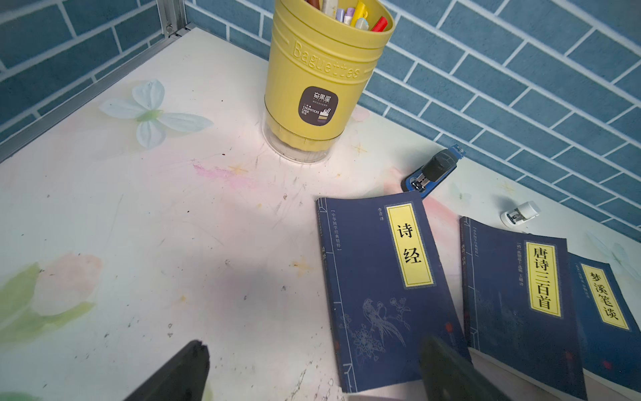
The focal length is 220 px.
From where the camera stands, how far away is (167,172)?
24.6cm

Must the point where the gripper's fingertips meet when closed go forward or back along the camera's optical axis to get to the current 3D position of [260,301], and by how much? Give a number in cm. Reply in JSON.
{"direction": "forward", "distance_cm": 11.5}

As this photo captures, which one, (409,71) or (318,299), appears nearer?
(318,299)

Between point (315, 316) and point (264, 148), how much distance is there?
0.675 ft

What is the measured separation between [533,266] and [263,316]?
0.356m

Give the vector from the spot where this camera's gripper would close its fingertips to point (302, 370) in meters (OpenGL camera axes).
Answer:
(-0.009, -0.075, -0.099)

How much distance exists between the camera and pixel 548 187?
48.6 cm

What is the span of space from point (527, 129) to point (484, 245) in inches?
10.28

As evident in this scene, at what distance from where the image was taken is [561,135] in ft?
1.336

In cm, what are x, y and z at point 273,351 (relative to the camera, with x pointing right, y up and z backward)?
(-3.4, -11.1, -19.4)

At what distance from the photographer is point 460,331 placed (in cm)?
22.3

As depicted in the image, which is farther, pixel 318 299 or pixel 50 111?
pixel 50 111

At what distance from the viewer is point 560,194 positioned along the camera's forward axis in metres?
0.491

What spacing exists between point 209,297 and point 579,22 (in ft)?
1.836

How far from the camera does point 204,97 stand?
0.318 meters

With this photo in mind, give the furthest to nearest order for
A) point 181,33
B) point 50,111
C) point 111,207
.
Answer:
point 181,33, point 50,111, point 111,207

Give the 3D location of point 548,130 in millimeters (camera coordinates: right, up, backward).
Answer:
(426, 143, -406)

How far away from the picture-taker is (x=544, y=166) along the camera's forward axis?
1.493ft

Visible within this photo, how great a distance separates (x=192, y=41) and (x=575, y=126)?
0.669m

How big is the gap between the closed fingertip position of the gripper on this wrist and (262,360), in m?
0.121

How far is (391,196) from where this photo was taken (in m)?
0.282

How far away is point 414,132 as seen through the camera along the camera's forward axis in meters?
0.474

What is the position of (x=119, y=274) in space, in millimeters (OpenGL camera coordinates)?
(-163, -47, -189)

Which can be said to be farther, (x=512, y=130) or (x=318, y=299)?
(x=512, y=130)

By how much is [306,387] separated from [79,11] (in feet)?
1.597

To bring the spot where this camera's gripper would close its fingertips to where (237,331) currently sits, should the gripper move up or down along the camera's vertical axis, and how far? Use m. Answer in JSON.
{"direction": "down", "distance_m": 0.044}

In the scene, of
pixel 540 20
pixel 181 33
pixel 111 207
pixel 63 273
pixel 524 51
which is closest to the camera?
pixel 63 273
